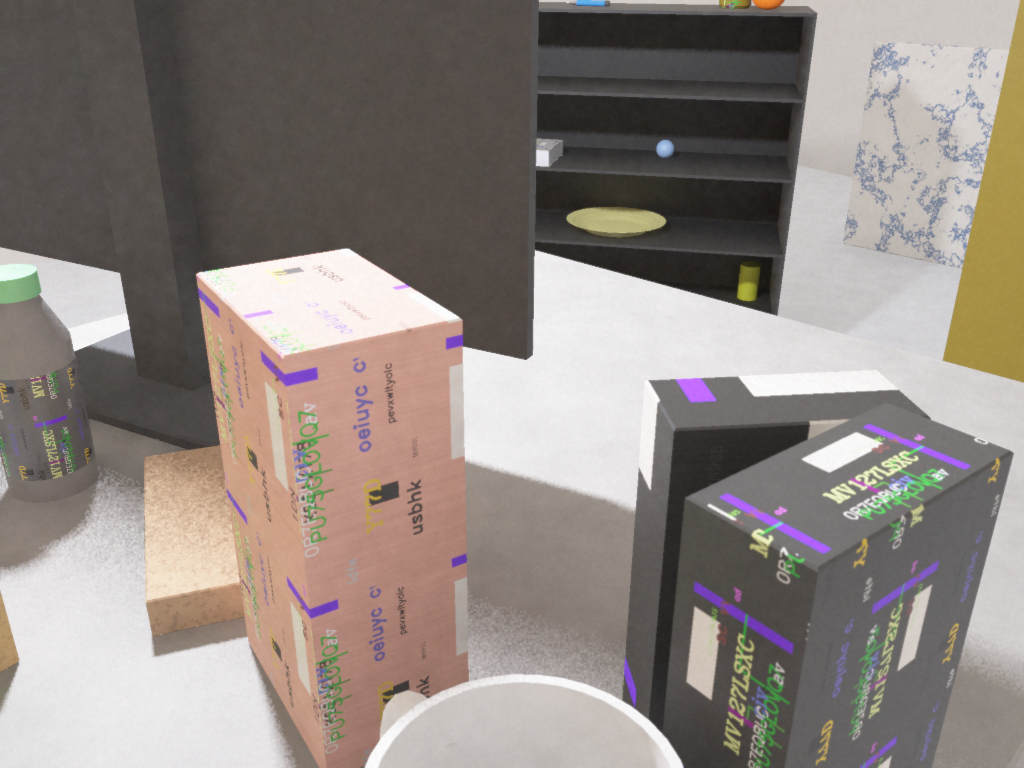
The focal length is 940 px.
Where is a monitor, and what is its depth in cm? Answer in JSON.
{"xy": [267, 165], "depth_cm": 59.7}
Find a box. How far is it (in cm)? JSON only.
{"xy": [342, 486], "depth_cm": 32.3}
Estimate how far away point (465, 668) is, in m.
0.388
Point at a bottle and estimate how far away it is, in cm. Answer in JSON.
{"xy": [40, 397], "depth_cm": 53.1}
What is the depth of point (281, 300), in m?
0.339
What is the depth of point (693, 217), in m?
2.254
